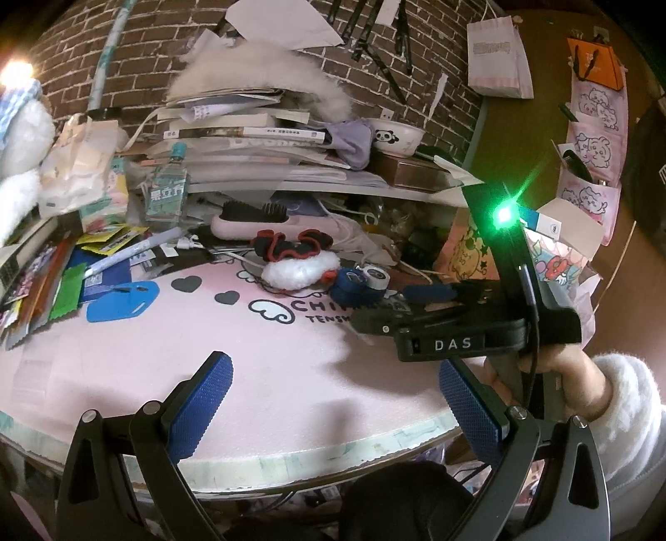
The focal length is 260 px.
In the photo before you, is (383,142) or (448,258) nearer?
(448,258)

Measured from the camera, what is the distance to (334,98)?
40.7cm

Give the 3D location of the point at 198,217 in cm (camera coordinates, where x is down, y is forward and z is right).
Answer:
(-9.2, 31.0, -18.4)

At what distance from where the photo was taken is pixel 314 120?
418 mm

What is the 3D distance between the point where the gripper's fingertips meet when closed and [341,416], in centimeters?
5.0

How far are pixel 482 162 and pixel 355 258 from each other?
26.87 inches

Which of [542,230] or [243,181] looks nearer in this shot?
[542,230]

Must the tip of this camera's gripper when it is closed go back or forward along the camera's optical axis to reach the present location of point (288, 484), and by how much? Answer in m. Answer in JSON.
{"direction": "back", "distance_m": 0.031}

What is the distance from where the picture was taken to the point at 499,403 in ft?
0.222

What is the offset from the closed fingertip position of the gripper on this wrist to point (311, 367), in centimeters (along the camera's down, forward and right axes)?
(2.3, 4.1, -1.5)

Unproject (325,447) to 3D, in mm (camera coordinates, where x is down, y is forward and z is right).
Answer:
(92, 123, -4)

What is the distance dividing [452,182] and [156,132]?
2.155ft

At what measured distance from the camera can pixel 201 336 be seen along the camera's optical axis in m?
0.163

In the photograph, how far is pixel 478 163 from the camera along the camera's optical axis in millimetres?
690

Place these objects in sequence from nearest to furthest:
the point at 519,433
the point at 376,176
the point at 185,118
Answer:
the point at 519,433 < the point at 185,118 < the point at 376,176

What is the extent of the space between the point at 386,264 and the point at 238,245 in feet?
0.632

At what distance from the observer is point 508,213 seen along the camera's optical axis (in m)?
0.119

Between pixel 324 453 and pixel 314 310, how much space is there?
0.420 ft

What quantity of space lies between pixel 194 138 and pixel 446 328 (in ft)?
1.303

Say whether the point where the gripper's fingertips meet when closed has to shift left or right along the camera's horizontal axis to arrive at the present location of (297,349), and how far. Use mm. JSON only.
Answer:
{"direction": "left", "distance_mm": 25}

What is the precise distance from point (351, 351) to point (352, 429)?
0.068 m

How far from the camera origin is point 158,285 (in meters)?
0.188

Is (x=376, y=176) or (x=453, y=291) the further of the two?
(x=376, y=176)

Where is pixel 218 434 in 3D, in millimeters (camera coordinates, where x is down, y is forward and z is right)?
(81, 110, -61)

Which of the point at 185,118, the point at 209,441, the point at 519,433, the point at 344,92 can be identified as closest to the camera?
the point at 519,433

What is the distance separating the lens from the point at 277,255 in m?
0.215

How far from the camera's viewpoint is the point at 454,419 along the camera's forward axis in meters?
0.156
